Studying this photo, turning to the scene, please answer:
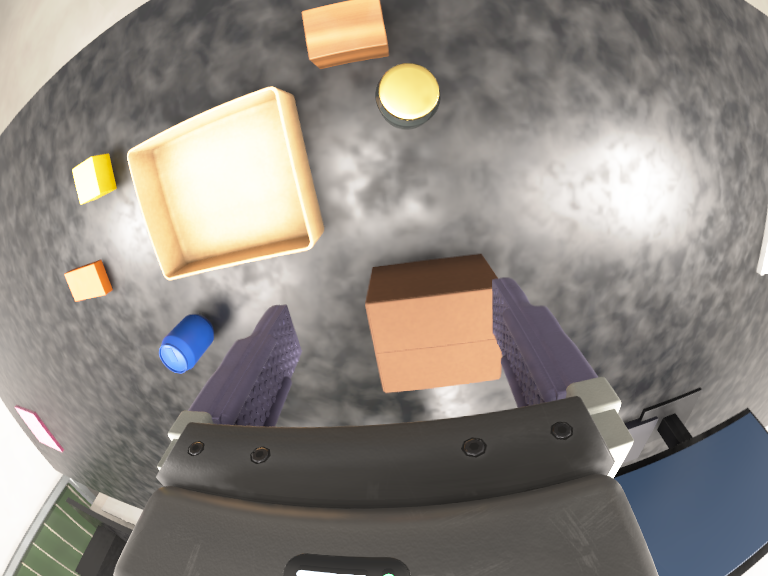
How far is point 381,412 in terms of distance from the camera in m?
0.526

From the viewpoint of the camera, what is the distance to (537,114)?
1.062ft

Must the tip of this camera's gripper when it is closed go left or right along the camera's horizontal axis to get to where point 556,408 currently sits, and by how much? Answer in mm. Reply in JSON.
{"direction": "right", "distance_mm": 32}

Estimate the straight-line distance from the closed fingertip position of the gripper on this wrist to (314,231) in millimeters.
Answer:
226

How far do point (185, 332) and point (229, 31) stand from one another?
0.407m

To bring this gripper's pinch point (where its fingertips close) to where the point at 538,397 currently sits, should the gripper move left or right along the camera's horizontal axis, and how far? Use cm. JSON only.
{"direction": "right", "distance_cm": 4.4}

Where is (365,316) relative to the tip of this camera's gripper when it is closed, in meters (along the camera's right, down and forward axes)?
(-0.028, 0.025, 0.294)

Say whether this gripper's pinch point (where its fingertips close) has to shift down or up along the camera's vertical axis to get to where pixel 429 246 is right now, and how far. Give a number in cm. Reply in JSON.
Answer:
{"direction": "up", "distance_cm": 6.5}

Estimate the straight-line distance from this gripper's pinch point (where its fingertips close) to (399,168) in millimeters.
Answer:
259

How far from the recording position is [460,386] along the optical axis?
0.495 m

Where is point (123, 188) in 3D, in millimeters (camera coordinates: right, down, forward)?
(-395, -151, 375)

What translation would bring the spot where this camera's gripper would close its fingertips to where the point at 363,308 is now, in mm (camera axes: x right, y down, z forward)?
(-31, 13, 289)

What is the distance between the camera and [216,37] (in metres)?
0.291

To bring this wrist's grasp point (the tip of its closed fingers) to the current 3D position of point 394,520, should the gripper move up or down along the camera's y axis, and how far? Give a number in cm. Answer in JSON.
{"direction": "down", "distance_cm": 2.3}

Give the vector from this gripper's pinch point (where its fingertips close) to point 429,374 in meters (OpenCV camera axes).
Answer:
(0.048, 0.083, 0.206)

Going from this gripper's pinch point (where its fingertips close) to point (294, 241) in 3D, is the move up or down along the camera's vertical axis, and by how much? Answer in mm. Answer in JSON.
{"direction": "up", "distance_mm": 70}

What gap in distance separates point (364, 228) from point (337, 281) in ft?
0.263

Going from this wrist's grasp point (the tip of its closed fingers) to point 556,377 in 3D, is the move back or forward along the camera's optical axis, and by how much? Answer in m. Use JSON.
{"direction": "back", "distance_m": 0.073}

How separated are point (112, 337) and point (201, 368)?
8.91 inches

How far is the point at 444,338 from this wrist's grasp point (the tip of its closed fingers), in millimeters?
197
